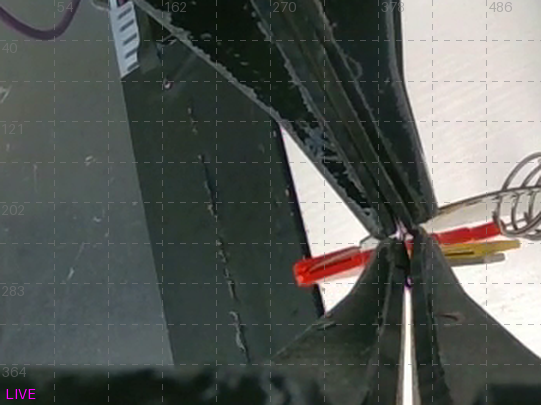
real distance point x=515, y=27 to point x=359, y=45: 10.7 inches
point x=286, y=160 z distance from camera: 17.3 inches
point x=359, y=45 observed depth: 4.1 inches
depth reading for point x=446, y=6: 14.5 inches
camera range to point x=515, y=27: 13.4 inches
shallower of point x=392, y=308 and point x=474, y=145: point x=392, y=308
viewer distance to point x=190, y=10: 3.8 inches
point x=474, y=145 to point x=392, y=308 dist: 10.8 inches
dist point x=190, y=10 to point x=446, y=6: 12.0 inches
